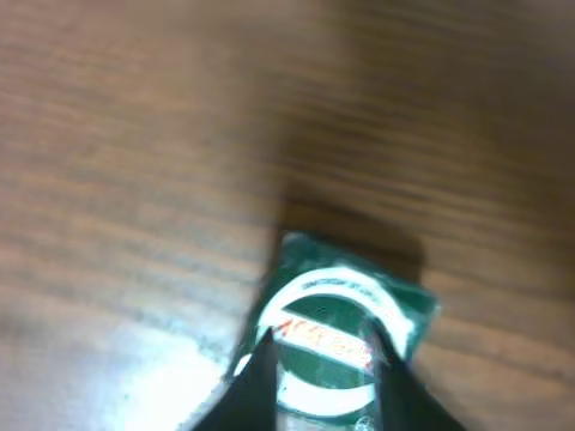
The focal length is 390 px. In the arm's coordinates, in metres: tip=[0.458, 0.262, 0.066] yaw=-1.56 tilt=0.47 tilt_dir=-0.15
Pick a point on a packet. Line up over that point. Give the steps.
Packet: pixel (331, 291)
Spot straight below the gripper: (302, 317)
Gap right in the picture: about 0.010 m
Gap up in the picture: about 0.010 m
Picture right, in the arm's axes = (cos(yaw), sin(yaw)) = (cos(-1.56), sin(-1.56)) = (0.011, -1.000)
Picture up, in the arm's axes = (-sin(yaw), cos(yaw)) = (1.000, 0.011)
Move = gap right * picture right + gap up * picture up = 0.010 * (0.011, -1.000) + 0.010 * (1.000, 0.011) = (0.010, -0.010) m
New position = tip + move = (0.458, 0.262) + (0.010, -0.010) = (0.468, 0.252) m
Distance to move = sqrt(0.010^2 + (-0.010)^2) = 0.014 m
Already lined up (within 0.02 m)? 0.014 < 0.02, so yes
